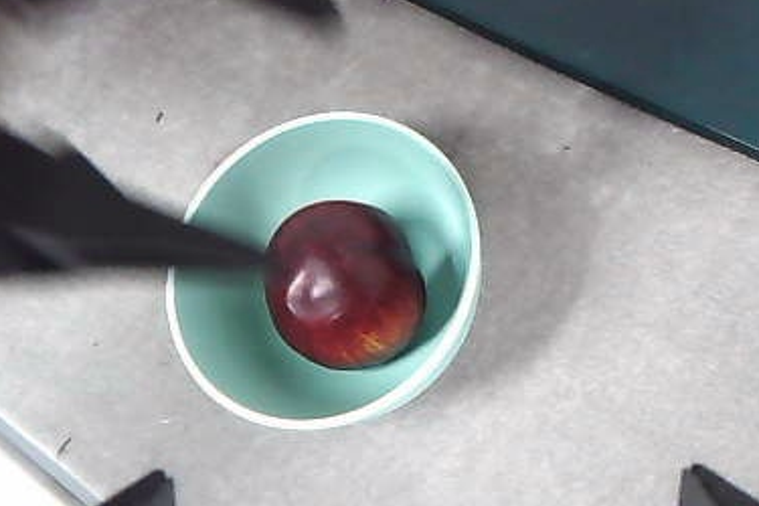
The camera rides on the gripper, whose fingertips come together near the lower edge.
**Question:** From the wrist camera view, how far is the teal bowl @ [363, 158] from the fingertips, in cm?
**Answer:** About 24.5 centimeters from the teal bowl @ [363, 158].

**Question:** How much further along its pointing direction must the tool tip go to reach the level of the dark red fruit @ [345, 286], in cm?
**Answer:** Approx. 19.1 centimeters.

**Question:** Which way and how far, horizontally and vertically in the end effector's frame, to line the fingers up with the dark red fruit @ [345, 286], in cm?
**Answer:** You'd move 2.9 centimeters left and 4.5 centimeters down.

